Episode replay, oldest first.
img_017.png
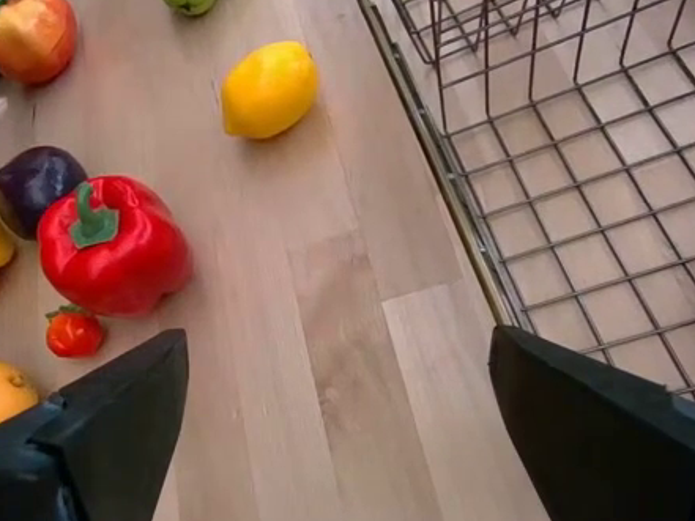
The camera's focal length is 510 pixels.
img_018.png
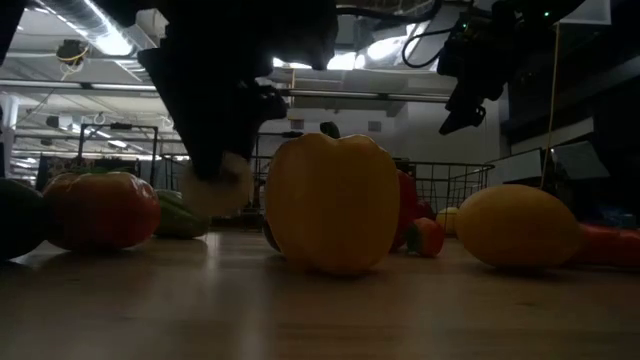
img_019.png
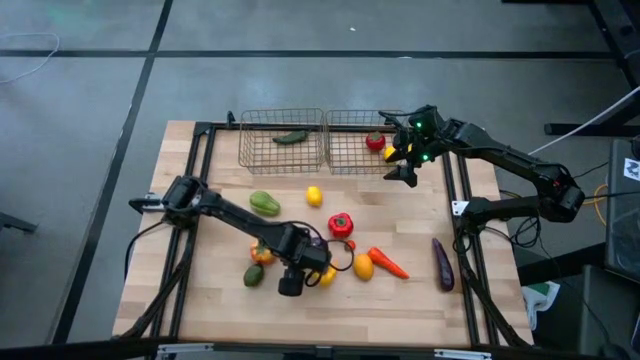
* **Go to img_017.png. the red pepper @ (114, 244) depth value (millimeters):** 274
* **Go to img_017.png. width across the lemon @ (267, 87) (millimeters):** 59
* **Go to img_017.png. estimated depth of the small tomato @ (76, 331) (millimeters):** 321
